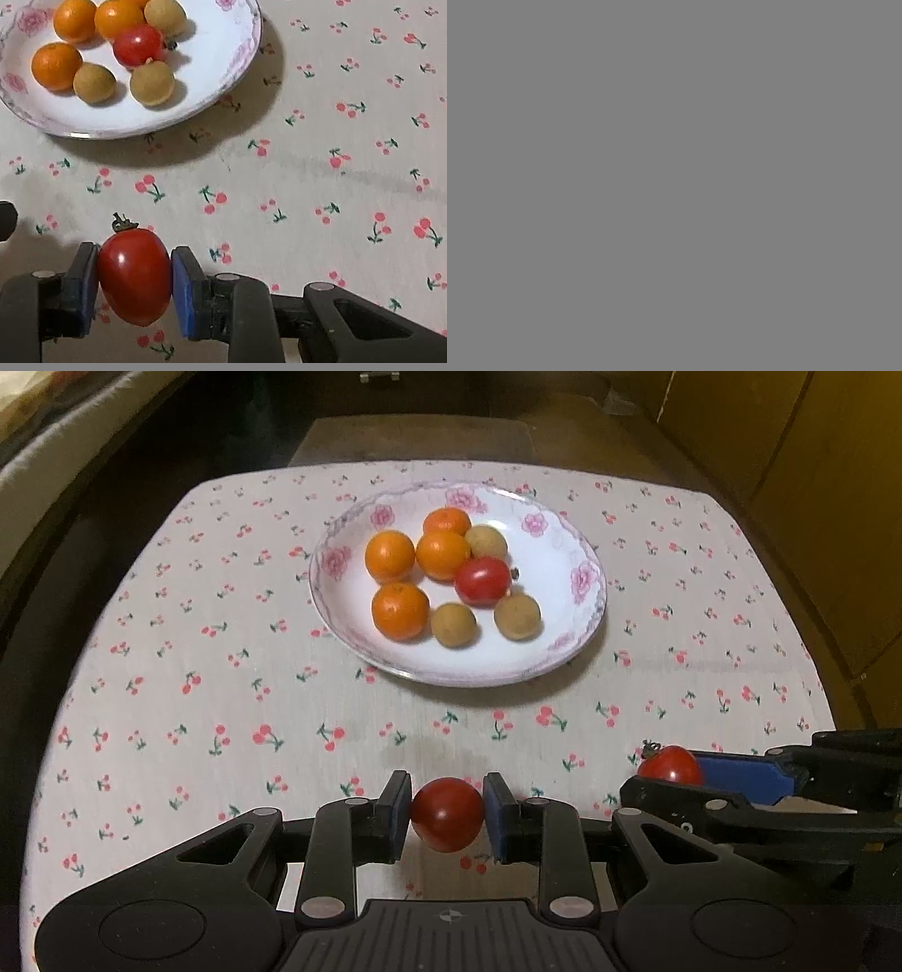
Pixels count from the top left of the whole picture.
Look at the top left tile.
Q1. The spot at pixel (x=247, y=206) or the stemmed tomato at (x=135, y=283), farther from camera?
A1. That would be the spot at pixel (x=247, y=206).

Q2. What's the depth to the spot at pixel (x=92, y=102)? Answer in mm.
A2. The spot at pixel (x=92, y=102) sits about 267 mm away.

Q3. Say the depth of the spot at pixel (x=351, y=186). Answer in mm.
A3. That's 245 mm.

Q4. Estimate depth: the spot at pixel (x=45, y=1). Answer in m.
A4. 0.303 m, roughly.

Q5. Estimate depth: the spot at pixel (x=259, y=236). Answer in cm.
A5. Approximately 23.4 cm.

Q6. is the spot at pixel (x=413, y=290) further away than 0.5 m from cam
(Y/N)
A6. N

